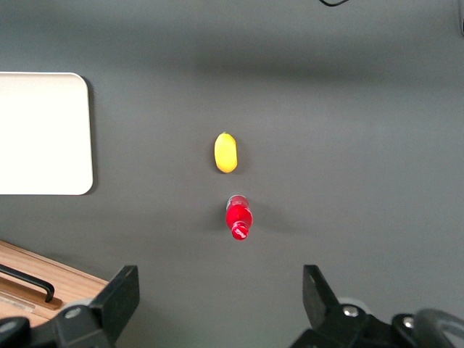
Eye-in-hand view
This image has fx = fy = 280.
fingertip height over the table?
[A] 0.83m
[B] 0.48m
[B] 0.48m
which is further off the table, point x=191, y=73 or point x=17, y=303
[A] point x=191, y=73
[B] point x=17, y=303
[B] point x=17, y=303
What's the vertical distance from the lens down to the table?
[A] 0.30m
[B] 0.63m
[B] 0.63m
